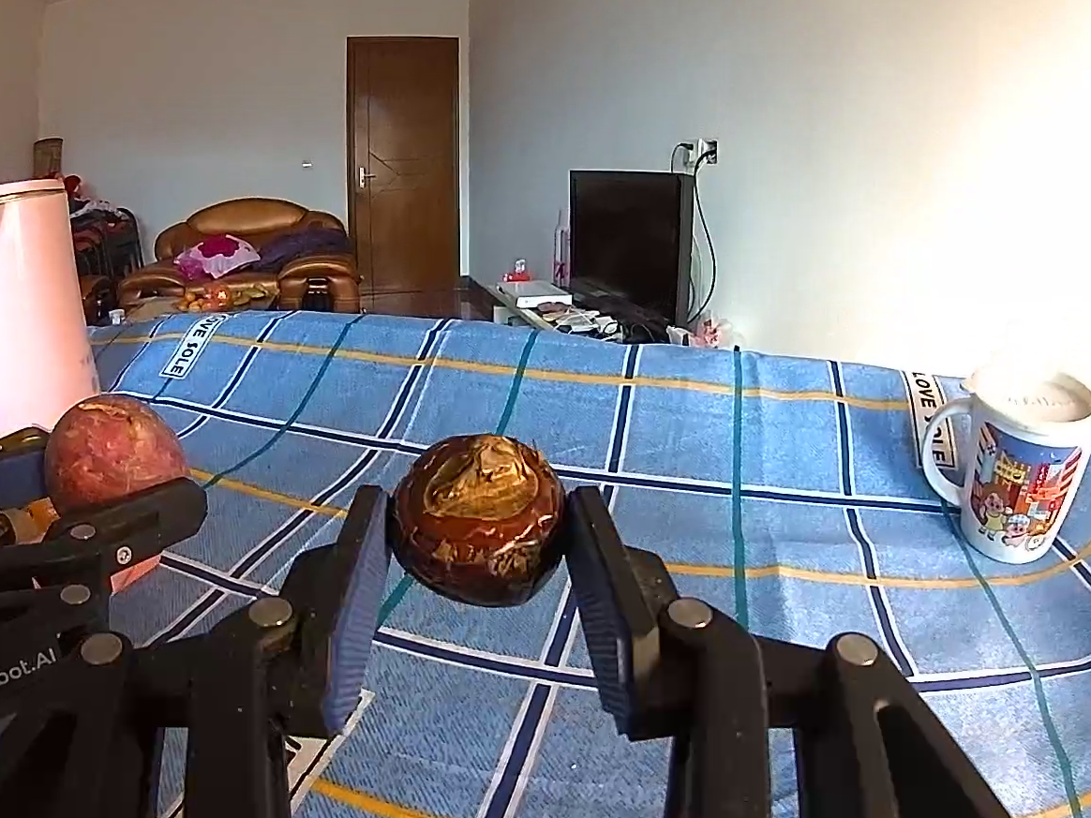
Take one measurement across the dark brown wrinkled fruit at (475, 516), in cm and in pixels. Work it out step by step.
Physical size: about 3.5 cm
Endpoints: (472, 604), (478, 434)
Size in pixels = sqrt((478 - 472)^2 + (604 - 434)^2) = 170 px
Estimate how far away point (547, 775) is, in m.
0.153
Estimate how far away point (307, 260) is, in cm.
335.7
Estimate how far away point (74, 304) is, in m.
0.428
